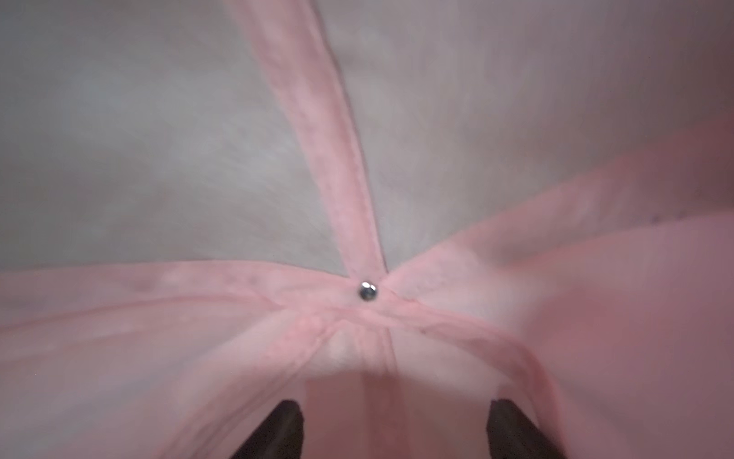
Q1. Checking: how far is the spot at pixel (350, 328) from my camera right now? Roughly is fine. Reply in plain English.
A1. Its depth is about 135 millimetres.

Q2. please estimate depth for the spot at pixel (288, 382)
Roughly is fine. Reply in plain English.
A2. Approximately 131 millimetres.

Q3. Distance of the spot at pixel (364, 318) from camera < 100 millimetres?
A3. no

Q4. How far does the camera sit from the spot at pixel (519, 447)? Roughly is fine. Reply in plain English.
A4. Close to 72 millimetres.

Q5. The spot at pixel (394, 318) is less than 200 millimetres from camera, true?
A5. yes

